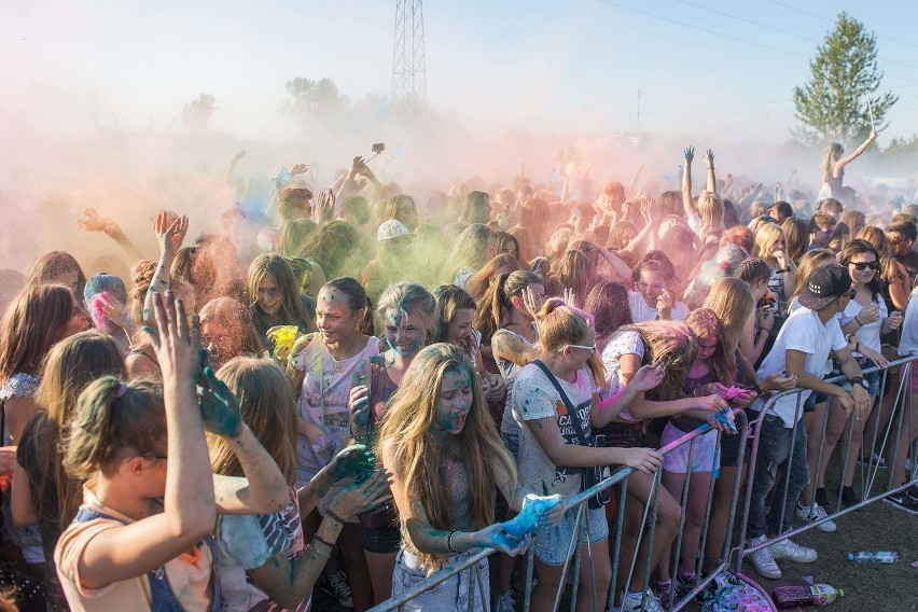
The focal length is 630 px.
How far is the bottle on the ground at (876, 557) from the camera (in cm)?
421.9
